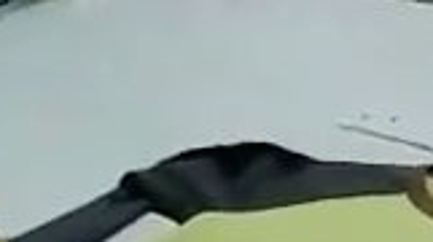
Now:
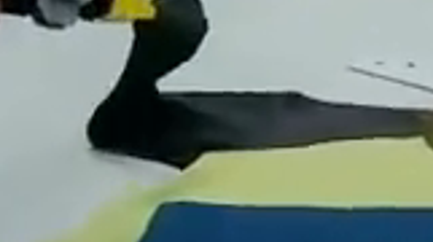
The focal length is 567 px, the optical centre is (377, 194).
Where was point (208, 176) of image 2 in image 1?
[203, 236]
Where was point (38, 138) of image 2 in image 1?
[40, 195]
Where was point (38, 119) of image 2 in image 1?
[38, 176]
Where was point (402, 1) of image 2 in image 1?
[388, 51]
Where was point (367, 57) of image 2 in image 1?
[353, 112]
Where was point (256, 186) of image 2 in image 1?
out of view
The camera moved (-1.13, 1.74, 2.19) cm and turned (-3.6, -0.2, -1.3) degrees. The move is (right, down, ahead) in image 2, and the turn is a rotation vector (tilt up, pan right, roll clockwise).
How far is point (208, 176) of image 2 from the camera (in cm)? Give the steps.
Same point in image 1: (203, 236)
Lens distortion: too large to triangulate
Estimated depth ≈ 42.8 cm
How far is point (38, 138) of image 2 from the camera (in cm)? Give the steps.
Same point in image 1: (40, 195)
Lens distortion: too large to triangulate
Estimated depth ≈ 50.0 cm
